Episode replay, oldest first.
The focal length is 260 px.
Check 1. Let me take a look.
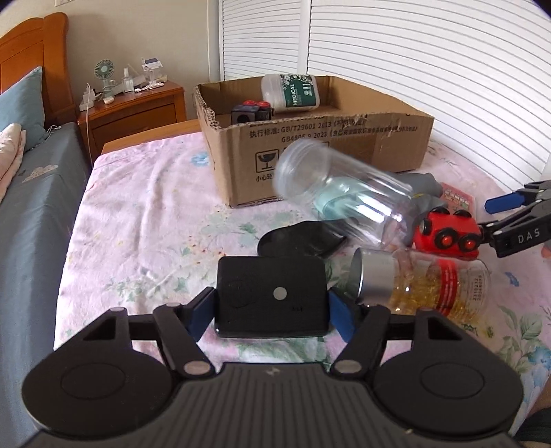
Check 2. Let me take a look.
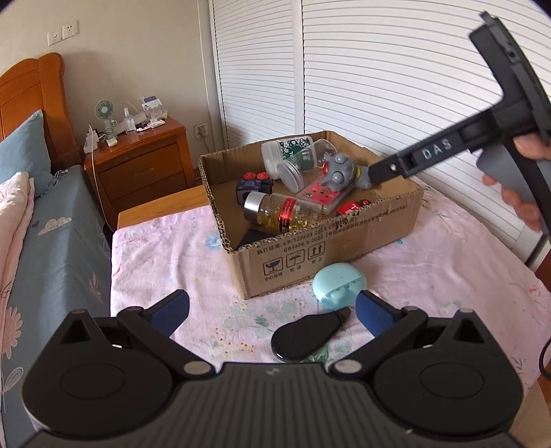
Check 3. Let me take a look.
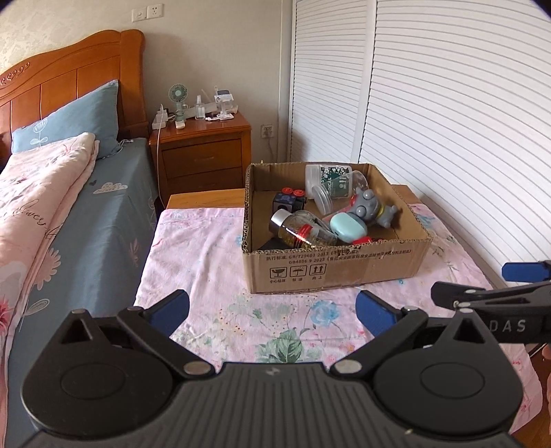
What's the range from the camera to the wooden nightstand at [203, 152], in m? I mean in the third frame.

1.120 m

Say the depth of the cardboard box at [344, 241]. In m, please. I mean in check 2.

0.271 m

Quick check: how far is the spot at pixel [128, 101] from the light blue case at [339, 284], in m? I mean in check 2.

1.397 m

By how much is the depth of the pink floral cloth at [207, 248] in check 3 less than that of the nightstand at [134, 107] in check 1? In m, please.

0.446 m

